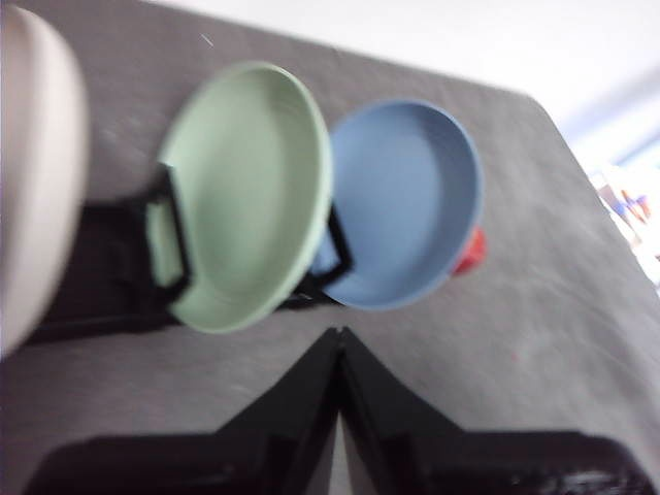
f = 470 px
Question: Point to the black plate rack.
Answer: <114, 259>

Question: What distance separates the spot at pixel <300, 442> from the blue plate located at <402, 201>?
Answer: About 38.8 cm.

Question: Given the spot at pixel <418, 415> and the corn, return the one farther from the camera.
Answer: I can't tell, because I don't see any corn.

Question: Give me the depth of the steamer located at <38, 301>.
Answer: I can't tell, because I don't see any steamer.

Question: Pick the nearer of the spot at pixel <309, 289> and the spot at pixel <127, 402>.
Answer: the spot at pixel <127, 402>

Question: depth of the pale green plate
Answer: That's 36.1 cm.

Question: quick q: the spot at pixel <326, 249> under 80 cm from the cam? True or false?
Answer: true

